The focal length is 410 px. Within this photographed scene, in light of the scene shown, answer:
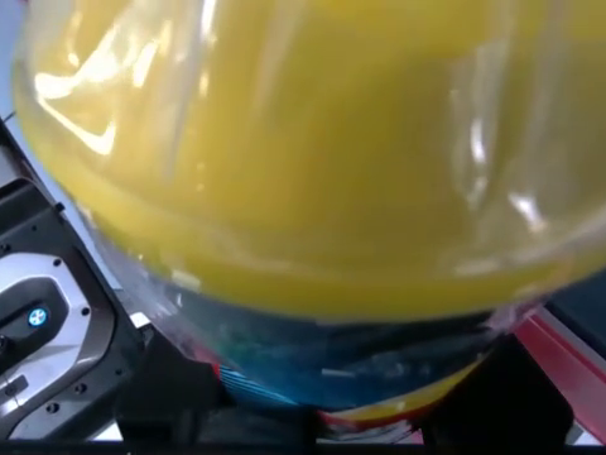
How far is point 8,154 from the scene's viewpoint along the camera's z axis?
17.21 inches

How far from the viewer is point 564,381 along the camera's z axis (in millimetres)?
219

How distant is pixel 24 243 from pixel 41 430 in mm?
192

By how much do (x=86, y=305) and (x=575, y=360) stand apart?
0.398 m

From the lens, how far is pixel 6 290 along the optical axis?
39.8 cm

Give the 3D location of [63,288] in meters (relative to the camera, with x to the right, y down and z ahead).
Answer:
(-0.241, 0.062, 0.406)

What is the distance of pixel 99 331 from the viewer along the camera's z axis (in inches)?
15.40

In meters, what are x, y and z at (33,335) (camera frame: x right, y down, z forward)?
(-0.263, 0.105, 0.391)

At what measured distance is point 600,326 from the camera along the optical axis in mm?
210

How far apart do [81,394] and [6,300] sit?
5.01 inches

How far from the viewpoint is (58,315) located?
0.399 m

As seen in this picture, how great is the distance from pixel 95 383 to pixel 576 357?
0.370 metres

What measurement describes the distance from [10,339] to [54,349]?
4.9 cm

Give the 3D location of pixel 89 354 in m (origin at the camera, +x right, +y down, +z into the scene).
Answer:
(-0.202, 0.120, 0.381)

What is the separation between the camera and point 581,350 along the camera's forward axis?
0.209m

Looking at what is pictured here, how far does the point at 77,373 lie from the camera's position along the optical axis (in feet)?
1.228

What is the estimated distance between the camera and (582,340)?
0.209 meters
